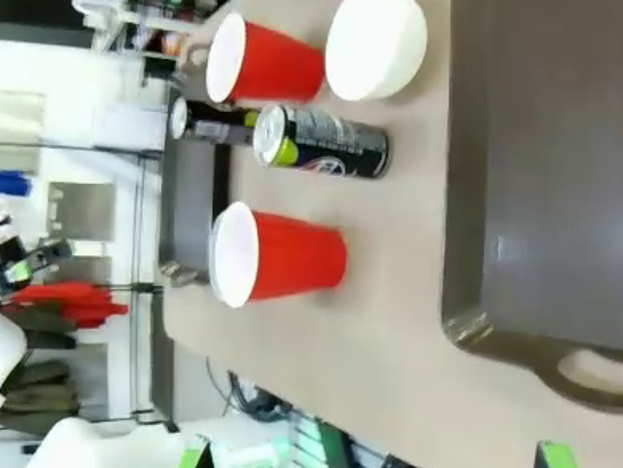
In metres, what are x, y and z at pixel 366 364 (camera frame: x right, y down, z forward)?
(0.051, 0.123, 0.535)

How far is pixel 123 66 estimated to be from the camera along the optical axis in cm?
437.4

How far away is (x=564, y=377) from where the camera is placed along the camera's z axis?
31.3 centimetres

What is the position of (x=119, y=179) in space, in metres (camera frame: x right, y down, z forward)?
(-1.493, -0.440, 4.333)

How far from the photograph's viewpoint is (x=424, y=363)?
463 mm

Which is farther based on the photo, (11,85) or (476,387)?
(11,85)

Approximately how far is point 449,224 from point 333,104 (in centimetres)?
25.7

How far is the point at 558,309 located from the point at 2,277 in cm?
79.1

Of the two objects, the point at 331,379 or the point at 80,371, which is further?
the point at 80,371

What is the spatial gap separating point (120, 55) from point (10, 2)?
3.877ft

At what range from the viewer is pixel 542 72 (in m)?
0.371

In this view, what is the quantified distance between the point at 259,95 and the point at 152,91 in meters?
4.153

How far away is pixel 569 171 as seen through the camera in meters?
0.348

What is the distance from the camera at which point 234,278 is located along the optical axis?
1.808 feet

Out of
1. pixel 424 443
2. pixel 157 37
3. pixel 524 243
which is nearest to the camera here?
pixel 524 243

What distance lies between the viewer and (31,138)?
13.206ft

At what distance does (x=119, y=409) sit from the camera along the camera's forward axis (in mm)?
4285

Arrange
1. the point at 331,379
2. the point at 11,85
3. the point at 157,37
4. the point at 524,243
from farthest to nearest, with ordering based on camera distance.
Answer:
the point at 11,85 → the point at 157,37 → the point at 331,379 → the point at 524,243

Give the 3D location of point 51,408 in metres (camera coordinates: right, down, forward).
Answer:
(-1.991, 1.256, 3.955)

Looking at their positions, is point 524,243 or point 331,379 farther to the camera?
point 331,379

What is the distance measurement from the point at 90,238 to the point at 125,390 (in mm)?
1210

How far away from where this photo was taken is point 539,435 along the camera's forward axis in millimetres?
352

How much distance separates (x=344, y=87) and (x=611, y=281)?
28.8cm
